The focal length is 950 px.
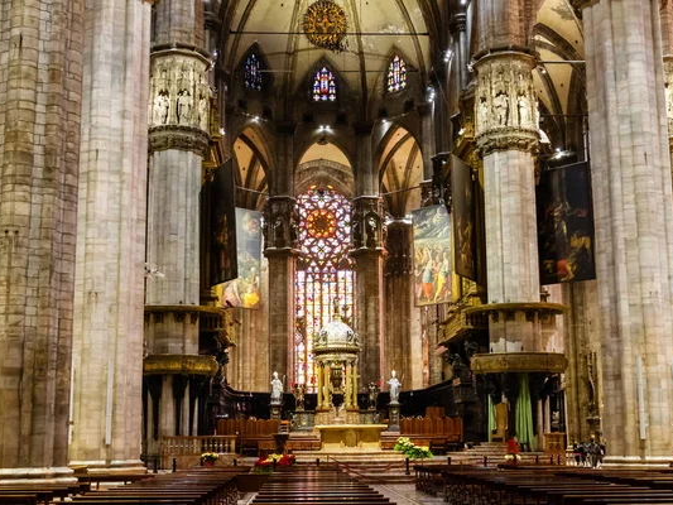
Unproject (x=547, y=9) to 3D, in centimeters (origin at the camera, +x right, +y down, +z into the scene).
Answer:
(965, -1112, 4346)

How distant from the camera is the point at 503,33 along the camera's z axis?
3461 centimetres

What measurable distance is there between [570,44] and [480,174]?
1302cm

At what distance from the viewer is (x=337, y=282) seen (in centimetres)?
6128

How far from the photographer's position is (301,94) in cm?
5720

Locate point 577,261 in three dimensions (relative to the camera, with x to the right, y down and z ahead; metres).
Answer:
(8.24, 0.32, 32.44)

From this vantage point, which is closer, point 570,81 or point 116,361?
point 116,361

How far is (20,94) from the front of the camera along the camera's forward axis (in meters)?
14.6

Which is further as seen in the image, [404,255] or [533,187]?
[404,255]

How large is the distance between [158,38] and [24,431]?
935 inches

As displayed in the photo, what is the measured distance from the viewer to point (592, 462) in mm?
31517

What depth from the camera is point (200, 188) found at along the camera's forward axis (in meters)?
34.9

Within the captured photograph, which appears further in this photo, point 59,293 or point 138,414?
point 138,414

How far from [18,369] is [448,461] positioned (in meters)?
12.9

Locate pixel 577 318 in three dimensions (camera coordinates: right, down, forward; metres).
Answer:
(11.11, 3.06, 43.76)

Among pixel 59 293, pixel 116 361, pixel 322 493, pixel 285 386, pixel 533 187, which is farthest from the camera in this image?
pixel 285 386

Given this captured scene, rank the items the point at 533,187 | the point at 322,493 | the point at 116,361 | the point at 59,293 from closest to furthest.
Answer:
the point at 322,493 → the point at 59,293 → the point at 116,361 → the point at 533,187

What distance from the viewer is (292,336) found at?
5296 cm

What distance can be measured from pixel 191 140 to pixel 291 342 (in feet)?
67.7

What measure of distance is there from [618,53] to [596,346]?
21.6m

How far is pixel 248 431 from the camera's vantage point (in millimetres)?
40966

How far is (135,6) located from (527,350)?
1741 centimetres

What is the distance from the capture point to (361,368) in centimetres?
5305
